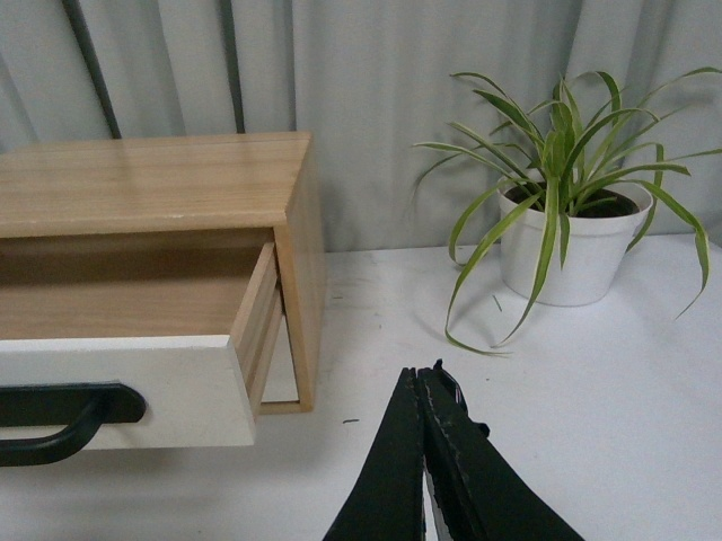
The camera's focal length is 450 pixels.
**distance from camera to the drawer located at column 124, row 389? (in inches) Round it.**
9 inches.

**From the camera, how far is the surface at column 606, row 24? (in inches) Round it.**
21 inches.

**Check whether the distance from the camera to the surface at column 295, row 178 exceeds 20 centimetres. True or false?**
True.

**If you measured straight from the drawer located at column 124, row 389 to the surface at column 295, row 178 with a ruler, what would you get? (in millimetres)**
220 millimetres.

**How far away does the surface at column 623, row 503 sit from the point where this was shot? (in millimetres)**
347 millimetres.

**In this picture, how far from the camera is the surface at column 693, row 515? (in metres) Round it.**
0.34 metres.

